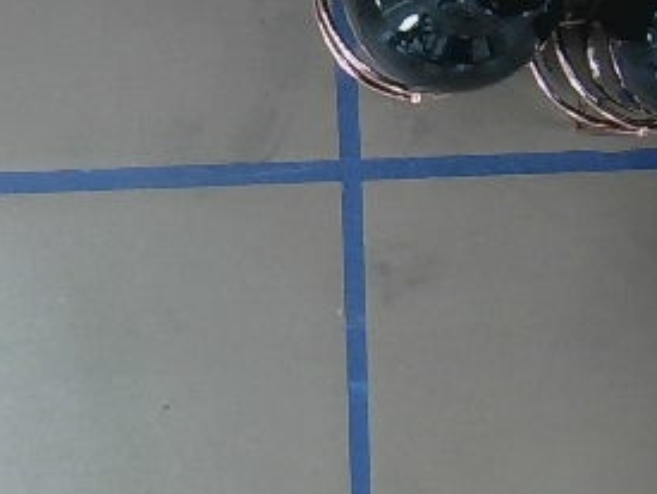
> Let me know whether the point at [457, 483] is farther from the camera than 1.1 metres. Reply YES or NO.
NO.
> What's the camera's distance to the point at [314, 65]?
About 52 centimetres.
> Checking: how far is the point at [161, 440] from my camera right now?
About 54 centimetres.
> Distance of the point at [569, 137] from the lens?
About 52 centimetres.
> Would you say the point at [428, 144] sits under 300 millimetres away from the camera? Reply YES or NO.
NO.
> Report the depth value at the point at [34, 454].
About 54 centimetres.
